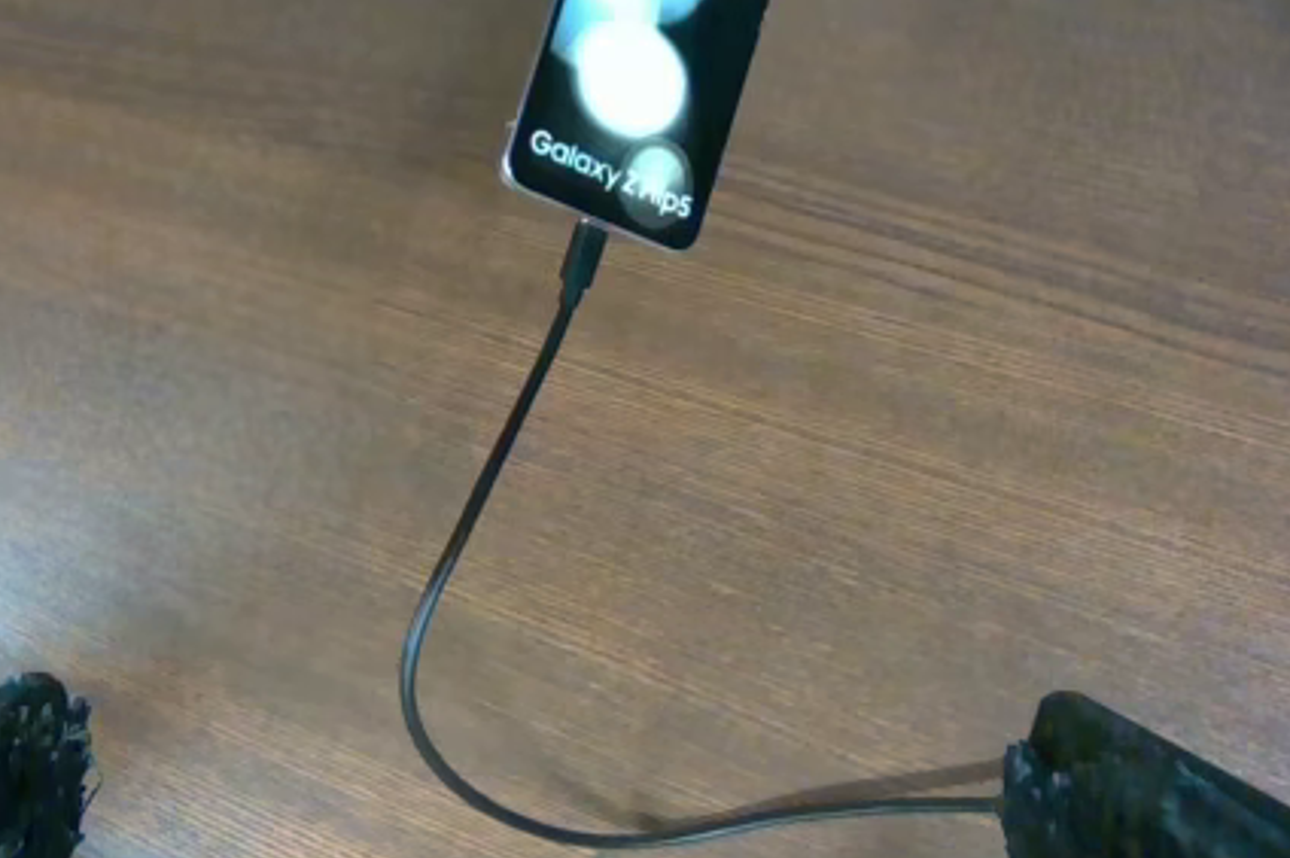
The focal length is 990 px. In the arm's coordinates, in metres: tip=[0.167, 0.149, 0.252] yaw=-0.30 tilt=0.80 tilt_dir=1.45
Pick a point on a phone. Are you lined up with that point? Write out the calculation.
Phone: pixel (622, 120)
Going straight down, the gripper lands at: (699, 738)
Error right in the image ≈ -0.010 m
Error up in the image ≈ 0.178 m
Image right, in the arm's axes = (cos(yaw), sin(yaw)) = (cos(-0.30), sin(-0.30)) = (0.955, -0.296)
Image up, in the arm's axes = (-sin(yaw), cos(yaw)) = (0.296, 0.955)
Move = error right × image right + error up × image up = -0.010 × (0.955, -0.296) + 0.178 × (0.296, 0.955) = (0.043, 0.173) m
Goal = tip + move = (0.167, 0.149) + (0.043, 0.173) = (0.210, 0.322) m
Length of the move = √(0.043² + 0.173²) = 0.178 m
Lined up (within 0.02 m)? 0.178 ≥ 0.02, so no
